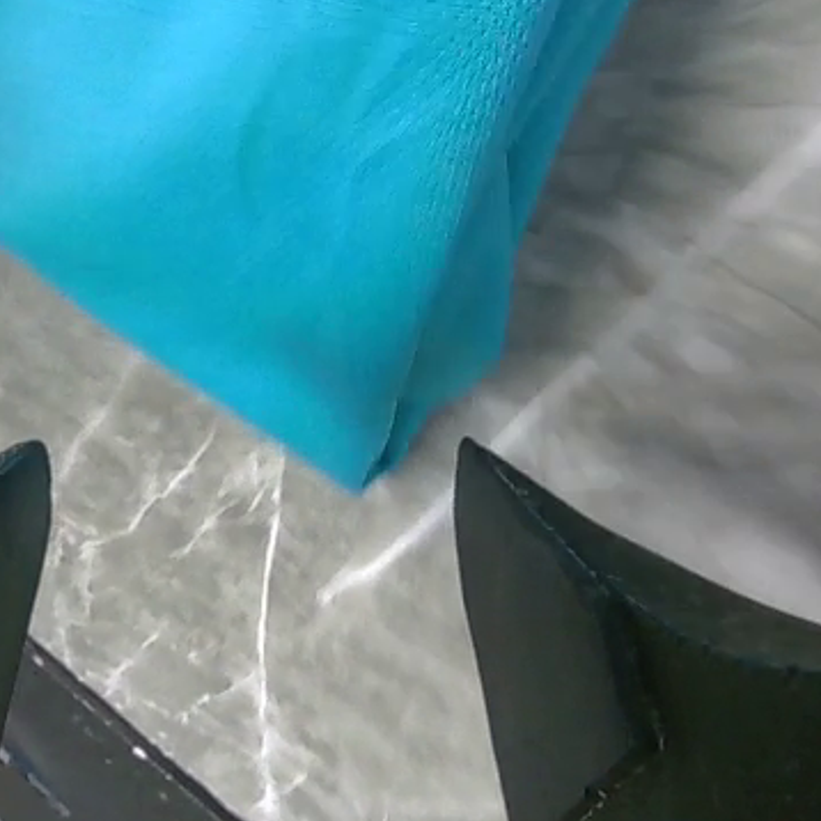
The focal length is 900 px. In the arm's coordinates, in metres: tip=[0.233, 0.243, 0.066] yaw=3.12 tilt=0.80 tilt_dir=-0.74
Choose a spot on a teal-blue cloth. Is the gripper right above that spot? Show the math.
Teal-blue cloth: at (248, 67)
Going straight down, the gripper lands at: (323, 423)
Gap right in the image ≈ -0.001 m
Gap up in the image ≈ 0.063 m
Image right, in the arm's axes = (cos(yaw), sin(yaw)) = (cos(3.12), sin(3.12)) = (-1.000, 0.022)
Image up, in the arm's axes = (-sin(yaw), cos(yaw)) = (-0.022, -1.000)
Move = gap right × image right + gap up × image up = -0.001 × (-1.000, 0.022) + 0.063 × (-0.022, -1.000) = (0.000, -0.063) m
Goal = tip + move = (0.233, 0.243) + (0.000, -0.063) = (0.233, 0.180) m
Length of the move = √(0.000² + (-0.063)²) = 0.063 m
Lined up (within 0.02 m)? 0.063 ≥ 0.02, so no
